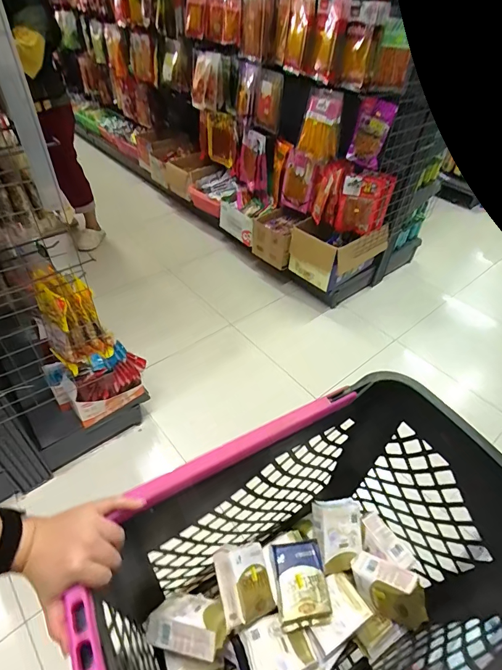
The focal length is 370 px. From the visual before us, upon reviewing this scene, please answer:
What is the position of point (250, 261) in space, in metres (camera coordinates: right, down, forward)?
(-0.006, -0.473, 2.423)

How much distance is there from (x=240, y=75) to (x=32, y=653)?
2469 millimetres

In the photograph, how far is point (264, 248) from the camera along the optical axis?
2.085 metres

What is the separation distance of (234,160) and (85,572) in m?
2.386

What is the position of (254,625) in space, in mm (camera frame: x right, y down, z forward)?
(6, 494, 637)

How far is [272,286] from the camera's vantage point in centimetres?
232.6

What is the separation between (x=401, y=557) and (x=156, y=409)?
1020mm

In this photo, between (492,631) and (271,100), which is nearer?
(492,631)

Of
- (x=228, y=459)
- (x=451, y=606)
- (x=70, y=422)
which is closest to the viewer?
(x=228, y=459)

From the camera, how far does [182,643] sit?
58.3 cm

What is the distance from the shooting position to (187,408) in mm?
1527

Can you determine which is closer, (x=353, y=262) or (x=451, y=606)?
(x=451, y=606)

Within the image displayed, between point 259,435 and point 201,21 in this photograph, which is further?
point 201,21

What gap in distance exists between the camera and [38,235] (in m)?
1.085

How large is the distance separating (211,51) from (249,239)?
112.3 cm

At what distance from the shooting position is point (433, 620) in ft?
2.099

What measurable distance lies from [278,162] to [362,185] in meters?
0.552

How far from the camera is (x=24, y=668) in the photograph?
984 mm

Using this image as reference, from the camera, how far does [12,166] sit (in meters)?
0.832

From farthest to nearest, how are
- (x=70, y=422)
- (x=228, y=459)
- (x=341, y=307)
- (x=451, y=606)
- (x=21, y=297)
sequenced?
(x=341, y=307)
(x=70, y=422)
(x=21, y=297)
(x=451, y=606)
(x=228, y=459)

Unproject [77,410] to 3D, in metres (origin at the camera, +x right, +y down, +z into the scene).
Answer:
(-0.560, 0.244, 1.207)

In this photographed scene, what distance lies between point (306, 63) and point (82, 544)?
74.61 inches

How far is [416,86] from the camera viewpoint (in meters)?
1.384
